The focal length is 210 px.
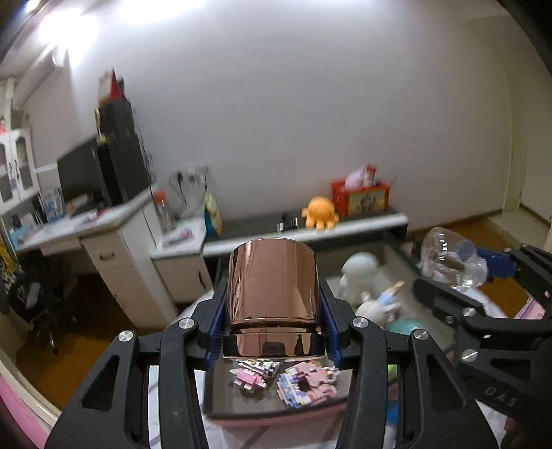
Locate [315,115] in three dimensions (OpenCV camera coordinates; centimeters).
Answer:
(26.6, -66.6, 112.6)

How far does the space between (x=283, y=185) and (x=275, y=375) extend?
3.939 feet

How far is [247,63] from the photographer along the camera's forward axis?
3.130 feet

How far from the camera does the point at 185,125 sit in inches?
42.78

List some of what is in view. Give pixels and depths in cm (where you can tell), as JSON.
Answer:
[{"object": "pink storage box", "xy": [276, 416]}, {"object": "white round toy", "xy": [359, 269], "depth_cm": 25.2}, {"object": "shiny rose-gold cup", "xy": [273, 294], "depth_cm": 7.8}, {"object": "bottle", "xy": [449, 259]}]

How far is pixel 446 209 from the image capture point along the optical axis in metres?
1.50

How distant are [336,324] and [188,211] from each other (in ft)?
4.48

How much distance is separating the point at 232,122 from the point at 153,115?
1.687 feet

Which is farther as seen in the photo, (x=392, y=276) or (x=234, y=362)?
(x=392, y=276)

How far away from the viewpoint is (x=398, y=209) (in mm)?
1452

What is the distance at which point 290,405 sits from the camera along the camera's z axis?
0.481 feet

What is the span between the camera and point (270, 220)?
1.27 m

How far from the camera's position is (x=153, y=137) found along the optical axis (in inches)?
42.88

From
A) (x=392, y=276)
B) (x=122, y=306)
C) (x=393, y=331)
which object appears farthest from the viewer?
(x=122, y=306)

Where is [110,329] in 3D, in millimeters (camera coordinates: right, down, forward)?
(-1105, 704, 1026)

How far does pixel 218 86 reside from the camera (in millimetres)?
1001

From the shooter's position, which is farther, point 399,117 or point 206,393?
point 399,117

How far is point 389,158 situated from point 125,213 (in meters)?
1.63
